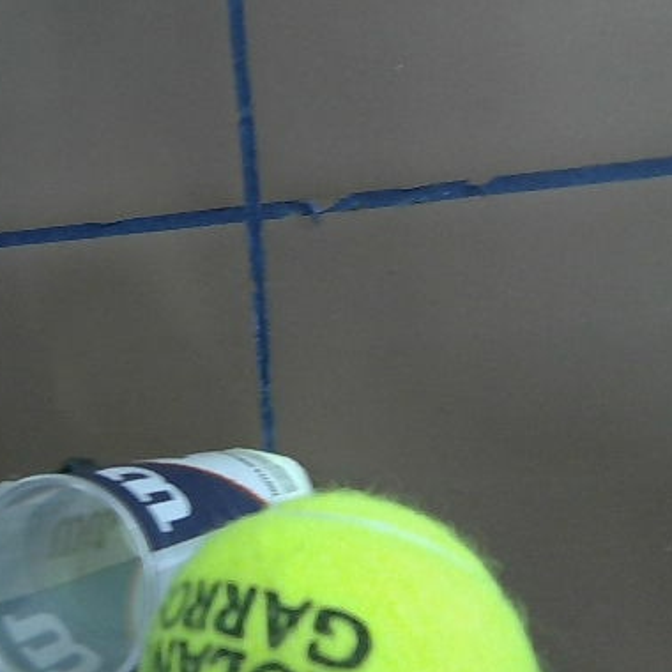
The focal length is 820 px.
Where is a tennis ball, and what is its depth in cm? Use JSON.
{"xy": [336, 603], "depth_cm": 12.0}
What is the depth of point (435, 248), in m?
0.45
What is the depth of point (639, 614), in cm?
41.4
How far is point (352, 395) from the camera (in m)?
0.46
